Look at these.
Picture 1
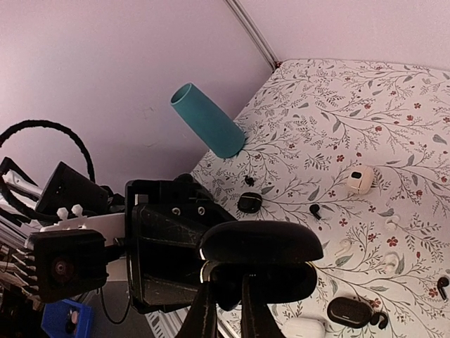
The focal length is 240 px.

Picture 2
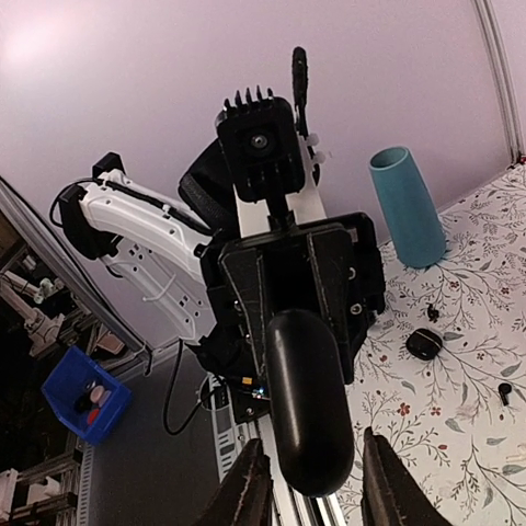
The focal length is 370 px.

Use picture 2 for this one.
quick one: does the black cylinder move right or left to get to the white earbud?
right
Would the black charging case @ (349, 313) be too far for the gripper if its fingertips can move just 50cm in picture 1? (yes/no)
no
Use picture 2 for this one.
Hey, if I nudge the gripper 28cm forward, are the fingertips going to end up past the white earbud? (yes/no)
yes
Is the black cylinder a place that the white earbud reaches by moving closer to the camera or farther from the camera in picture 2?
closer
